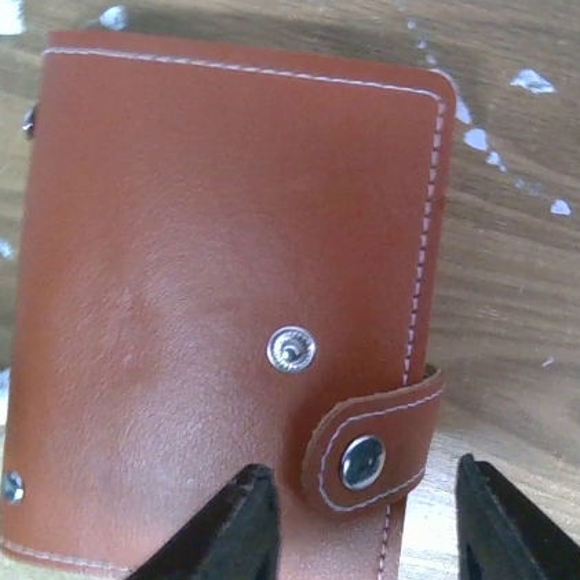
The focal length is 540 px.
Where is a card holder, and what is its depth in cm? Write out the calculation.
Location: (233, 211)
Endpoints: (18, 295), (427, 336)
Size in pixels = sqrt((427 - 18)**2 + (336 - 295)**2) = 411 px
Physical size ~ 7.6 cm
Distance from the camera = focal length * physical size / size in pixels = 540 * 7.6 / 411 = 10.0 cm
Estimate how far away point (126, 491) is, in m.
0.10
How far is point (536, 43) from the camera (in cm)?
11.0
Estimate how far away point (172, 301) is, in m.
0.10
